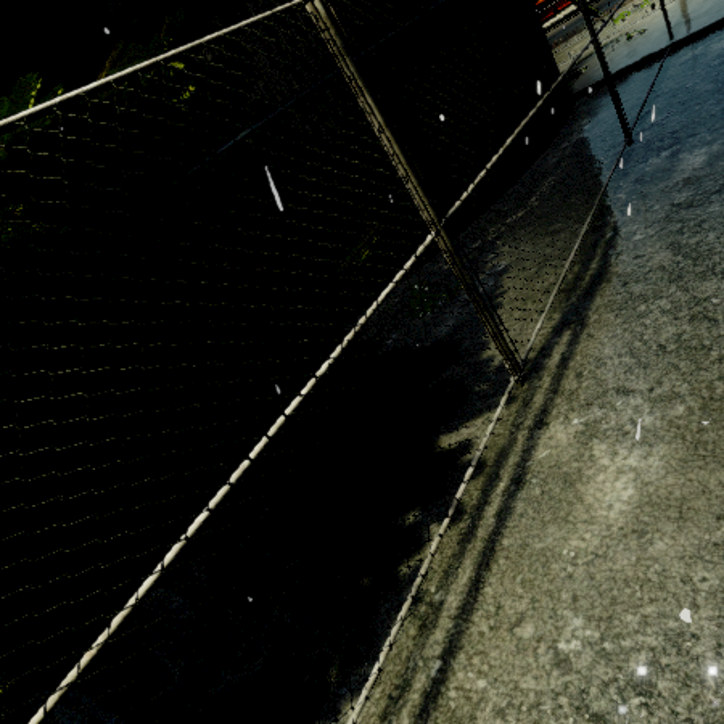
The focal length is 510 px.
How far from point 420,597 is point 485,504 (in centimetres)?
75

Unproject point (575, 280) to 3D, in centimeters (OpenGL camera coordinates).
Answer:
(216, 81, -512)

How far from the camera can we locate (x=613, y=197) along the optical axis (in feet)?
20.3

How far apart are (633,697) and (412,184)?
10.2ft

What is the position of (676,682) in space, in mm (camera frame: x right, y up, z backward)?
(1360, -1379, -2120)

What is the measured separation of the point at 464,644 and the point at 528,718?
499mm

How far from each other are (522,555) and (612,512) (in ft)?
1.86

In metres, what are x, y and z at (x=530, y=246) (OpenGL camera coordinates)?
(2.14, 1.43, -6.42)

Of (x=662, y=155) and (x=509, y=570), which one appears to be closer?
(x=509, y=570)

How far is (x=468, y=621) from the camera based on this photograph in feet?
9.20

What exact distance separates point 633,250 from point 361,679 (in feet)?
14.6

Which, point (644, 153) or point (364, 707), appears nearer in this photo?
point (364, 707)

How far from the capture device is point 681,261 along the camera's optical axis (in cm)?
436

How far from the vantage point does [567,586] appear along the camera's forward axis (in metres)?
2.66

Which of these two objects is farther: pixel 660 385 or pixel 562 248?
pixel 562 248

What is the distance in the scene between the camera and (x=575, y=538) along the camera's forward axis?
2837 millimetres

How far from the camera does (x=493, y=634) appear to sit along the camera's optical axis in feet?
8.76

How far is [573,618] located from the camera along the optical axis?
2514 mm

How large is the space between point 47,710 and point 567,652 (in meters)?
2.17

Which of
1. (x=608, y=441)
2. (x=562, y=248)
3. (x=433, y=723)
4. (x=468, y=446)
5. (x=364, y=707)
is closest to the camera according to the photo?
(x=433, y=723)

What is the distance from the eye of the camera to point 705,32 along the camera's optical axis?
958cm

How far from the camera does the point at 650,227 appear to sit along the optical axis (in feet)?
16.8

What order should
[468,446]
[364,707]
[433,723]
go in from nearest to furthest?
[433,723] < [364,707] < [468,446]
